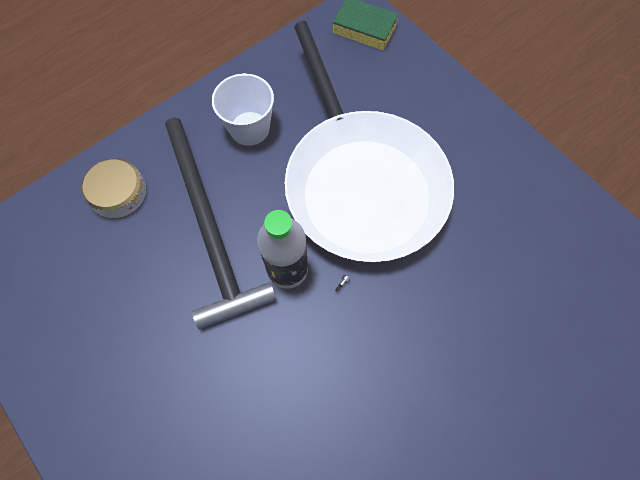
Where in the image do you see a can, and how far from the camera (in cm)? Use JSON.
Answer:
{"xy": [113, 188], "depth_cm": 70.8}

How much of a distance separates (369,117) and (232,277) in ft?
1.03

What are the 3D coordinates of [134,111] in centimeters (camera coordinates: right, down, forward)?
(-57.2, -39.6, 152.3)

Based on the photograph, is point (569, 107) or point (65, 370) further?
point (569, 107)

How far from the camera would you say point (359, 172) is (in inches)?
29.61

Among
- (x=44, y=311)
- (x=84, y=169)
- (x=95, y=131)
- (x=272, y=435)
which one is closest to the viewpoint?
(x=272, y=435)

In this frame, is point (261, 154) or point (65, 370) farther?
point (261, 154)

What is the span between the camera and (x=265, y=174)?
756 millimetres

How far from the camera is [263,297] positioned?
2.167 feet

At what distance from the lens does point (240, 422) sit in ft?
2.06

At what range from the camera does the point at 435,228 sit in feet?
2.23

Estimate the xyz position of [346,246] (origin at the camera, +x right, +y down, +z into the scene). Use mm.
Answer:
(38, 9, 708)

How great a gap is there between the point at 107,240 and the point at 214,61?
41.27 inches

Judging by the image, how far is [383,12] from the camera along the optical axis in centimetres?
83.7

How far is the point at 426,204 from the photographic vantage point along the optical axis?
2.403 ft

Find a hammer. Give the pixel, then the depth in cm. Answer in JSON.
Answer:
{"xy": [213, 242], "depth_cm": 68.8}

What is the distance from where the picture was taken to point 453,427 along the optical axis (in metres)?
0.62

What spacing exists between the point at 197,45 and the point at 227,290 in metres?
1.22

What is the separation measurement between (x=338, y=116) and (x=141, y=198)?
0.32 meters
